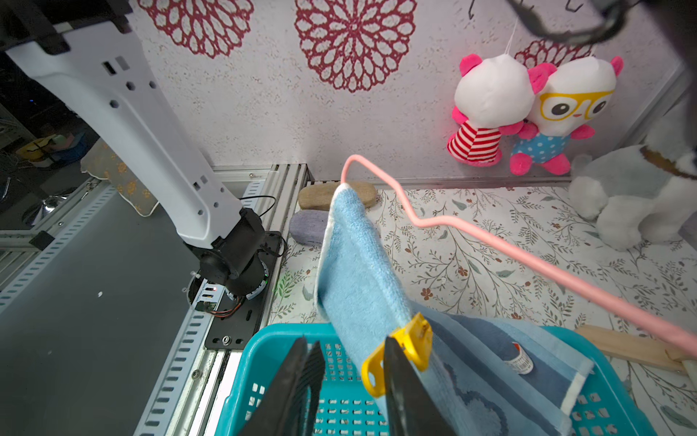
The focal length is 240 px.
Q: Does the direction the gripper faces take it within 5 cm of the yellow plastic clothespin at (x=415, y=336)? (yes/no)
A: yes
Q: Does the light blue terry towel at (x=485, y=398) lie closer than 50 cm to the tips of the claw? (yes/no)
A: yes
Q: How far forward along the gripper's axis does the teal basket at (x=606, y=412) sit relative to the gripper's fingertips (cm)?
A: 6.0 cm
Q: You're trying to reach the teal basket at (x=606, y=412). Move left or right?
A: right
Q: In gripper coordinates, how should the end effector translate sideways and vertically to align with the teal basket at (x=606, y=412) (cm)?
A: 23.1 cm to the right, 15.7 cm down
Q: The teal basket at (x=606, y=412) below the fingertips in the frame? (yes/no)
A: yes
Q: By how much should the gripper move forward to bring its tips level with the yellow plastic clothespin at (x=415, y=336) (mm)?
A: 8 mm
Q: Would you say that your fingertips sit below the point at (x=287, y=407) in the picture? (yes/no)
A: no
